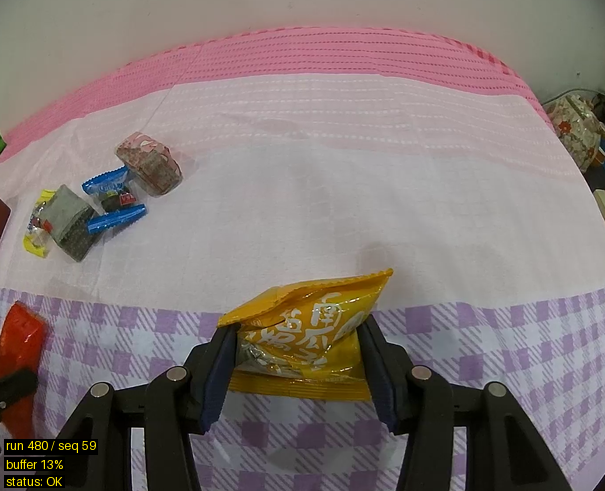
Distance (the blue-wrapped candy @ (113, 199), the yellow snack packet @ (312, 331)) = 0.149m
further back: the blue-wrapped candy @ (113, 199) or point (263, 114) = Point (263, 114)
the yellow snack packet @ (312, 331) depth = 0.095m
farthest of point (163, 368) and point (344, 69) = Point (344, 69)
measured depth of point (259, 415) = 0.103m
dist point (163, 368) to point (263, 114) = 0.193m
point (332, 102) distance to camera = 0.210m
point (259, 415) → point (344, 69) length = 0.304m
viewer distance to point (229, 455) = 0.093m
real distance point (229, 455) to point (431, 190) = 0.187m
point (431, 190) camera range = 0.161m
